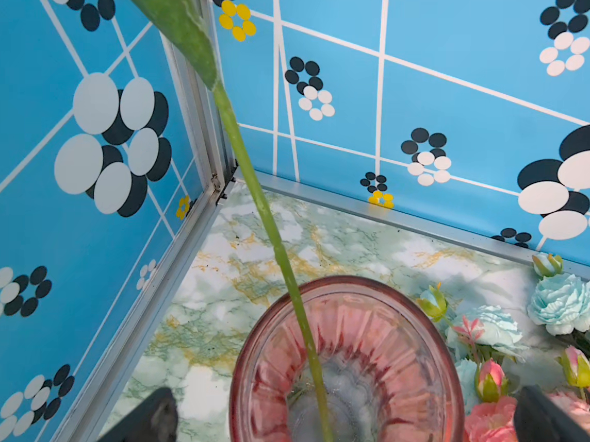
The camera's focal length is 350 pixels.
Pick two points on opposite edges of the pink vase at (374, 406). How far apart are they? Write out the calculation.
Actual size ~ 9.8 cm
Edges: (230, 406), (462, 406)
Size in the image = 462 - 230 = 232 px
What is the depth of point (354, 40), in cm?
34.6
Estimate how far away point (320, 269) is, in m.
0.421
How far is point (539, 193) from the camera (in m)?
0.437
